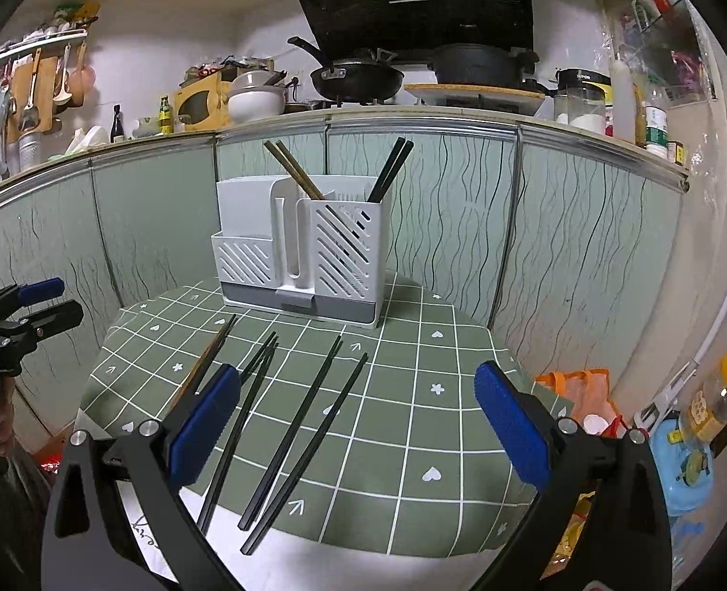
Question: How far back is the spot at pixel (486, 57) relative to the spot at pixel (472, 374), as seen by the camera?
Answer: about 250 millimeters

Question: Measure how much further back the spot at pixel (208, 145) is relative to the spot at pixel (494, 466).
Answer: about 581 millimeters

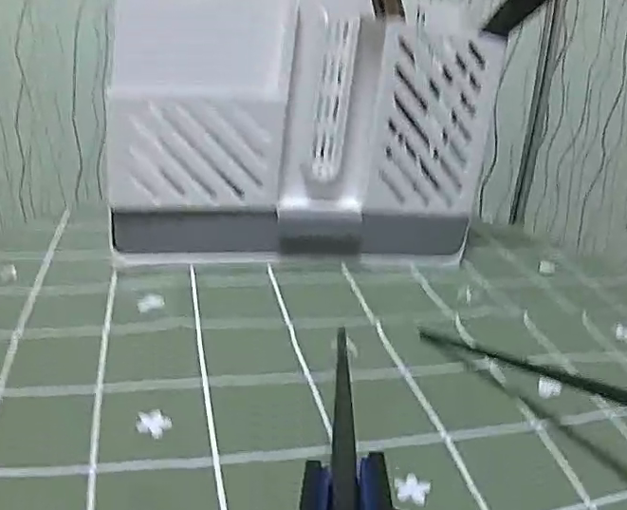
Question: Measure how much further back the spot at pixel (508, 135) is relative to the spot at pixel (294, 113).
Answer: about 367 millimeters

